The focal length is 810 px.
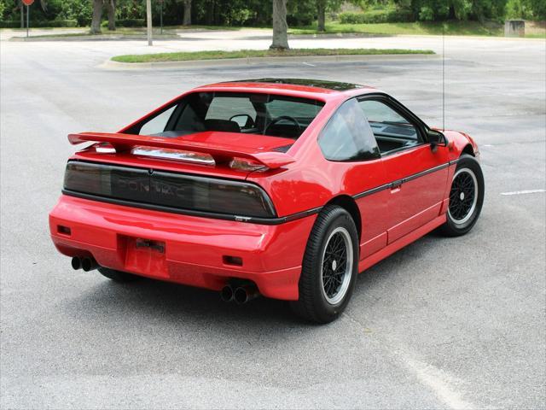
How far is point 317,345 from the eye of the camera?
4.77m

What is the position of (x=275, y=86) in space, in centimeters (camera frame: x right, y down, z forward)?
(2, -84, 579)

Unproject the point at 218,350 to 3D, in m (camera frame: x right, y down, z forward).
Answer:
(-0.31, 0.83, 4.66)

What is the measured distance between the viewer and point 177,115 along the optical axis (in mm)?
6051

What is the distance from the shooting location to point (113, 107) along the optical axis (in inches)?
639

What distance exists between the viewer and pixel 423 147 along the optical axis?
250 inches

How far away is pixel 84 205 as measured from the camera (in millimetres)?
5094

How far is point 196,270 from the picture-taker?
4656 millimetres

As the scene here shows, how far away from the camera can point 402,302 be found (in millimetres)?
5535

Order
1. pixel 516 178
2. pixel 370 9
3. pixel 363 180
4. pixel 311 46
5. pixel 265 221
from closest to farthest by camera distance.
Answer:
pixel 265 221
pixel 363 180
pixel 516 178
pixel 311 46
pixel 370 9

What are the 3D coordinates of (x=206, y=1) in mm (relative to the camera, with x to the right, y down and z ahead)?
(-5581, -17175, 68625)

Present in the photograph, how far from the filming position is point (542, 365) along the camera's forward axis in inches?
179

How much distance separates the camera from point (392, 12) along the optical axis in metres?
73.6

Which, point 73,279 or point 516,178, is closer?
point 73,279

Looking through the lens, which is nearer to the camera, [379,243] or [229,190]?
[229,190]

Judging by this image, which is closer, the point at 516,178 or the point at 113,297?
the point at 113,297

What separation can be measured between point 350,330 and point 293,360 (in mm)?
585

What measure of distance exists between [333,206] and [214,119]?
4.37 ft

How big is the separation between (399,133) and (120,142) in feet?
8.05

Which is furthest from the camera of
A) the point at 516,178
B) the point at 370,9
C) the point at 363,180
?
the point at 370,9

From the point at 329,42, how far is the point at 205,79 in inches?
950

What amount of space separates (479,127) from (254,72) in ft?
36.8

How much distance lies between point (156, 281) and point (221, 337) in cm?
118
